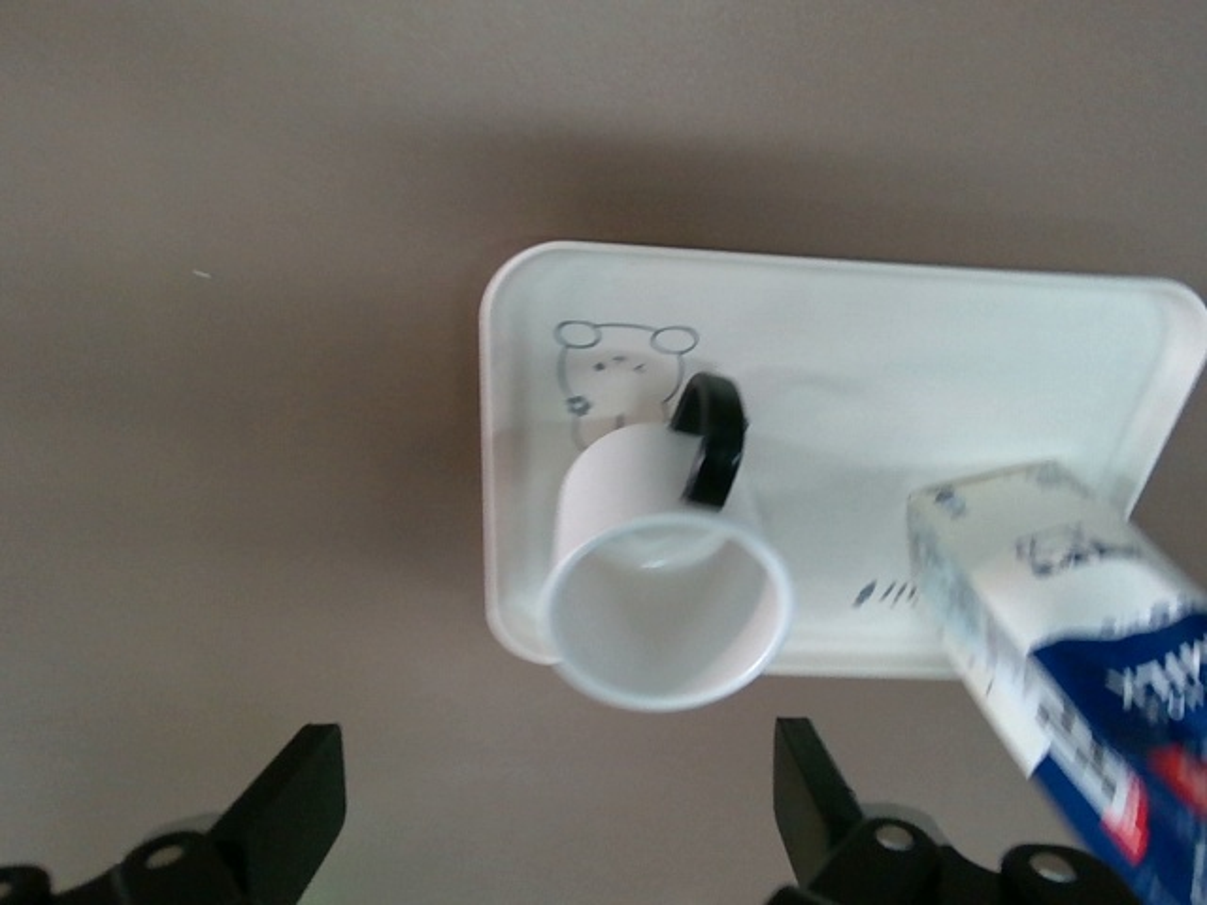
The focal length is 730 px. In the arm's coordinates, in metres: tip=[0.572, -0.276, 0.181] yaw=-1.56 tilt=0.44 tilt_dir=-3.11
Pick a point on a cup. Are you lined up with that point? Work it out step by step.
Cup: pixel (664, 575)
Spot straight below the gripper: (579, 394)
Error right in the image ≈ 0.039 m
Error up in the image ≈ -0.099 m
Image right, in the arm's axes = (cos(yaw), sin(yaw)) = (cos(-1.56), sin(-1.56)) = (0.011, -1.000)
Image up, in the arm's axes = (-sin(yaw), cos(yaw)) = (1.000, 0.011)
Move = error right × image right + error up × image up = 0.039 × (0.011, -1.000) + (-0.099) × (1.000, 0.011) = (-0.099, -0.040) m
Target = tip + move = (0.572, -0.276) + (-0.099, -0.040) = (0.473, -0.316) m
Distance to move = √((-0.099)² + (-0.040)²) = 0.107 m
Lined up (within 0.02 m)? 0.107 ≥ 0.02, so no
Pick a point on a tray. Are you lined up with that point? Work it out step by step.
Tray: pixel (887, 359)
Spot straight below the gripper: (579, 394)
Error right in the image ≈ 0.133 m
Error up in the image ≈ 0.014 m
Image right, in the arm's axes = (cos(yaw), sin(yaw)) = (cos(-1.56), sin(-1.56)) = (0.011, -1.000)
Image up, in the arm's axes = (-sin(yaw), cos(yaw)) = (1.000, 0.011)
Move = error right × image right + error up × image up = 0.133 × (0.011, -1.000) + 0.014 × (1.000, 0.011) = (0.015, -0.133) m
Target = tip + move = (0.572, -0.276) + (0.015, -0.133) = (0.587, -0.409) m
Distance to move = √(0.015² + (-0.133)²) = 0.134 m
Lined up (within 0.02 m)? 0.134 ≥ 0.02, so no
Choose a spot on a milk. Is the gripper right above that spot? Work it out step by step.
Milk: pixel (1079, 651)
Spot straight below the gripper: (579, 394)
Error right in the image ≈ 0.172 m
Error up in the image ≈ -0.049 m
Image right, in the arm's axes = (cos(yaw), sin(yaw)) = (cos(-1.56), sin(-1.56)) = (0.011, -1.000)
Image up, in the arm's axes = (-sin(yaw), cos(yaw)) = (1.000, 0.011)
Move = error right × image right + error up × image up = 0.172 × (0.011, -1.000) + (-0.049) × (1.000, 0.011) = (-0.047, -0.173) m
Target = tip + move = (0.572, -0.276) + (-0.047, -0.173) = (0.525, -0.449) m
Distance to move = √((-0.047)² + (-0.173)²) = 0.179 m
Lined up (within 0.02 m)? 0.179 ≥ 0.02, so no
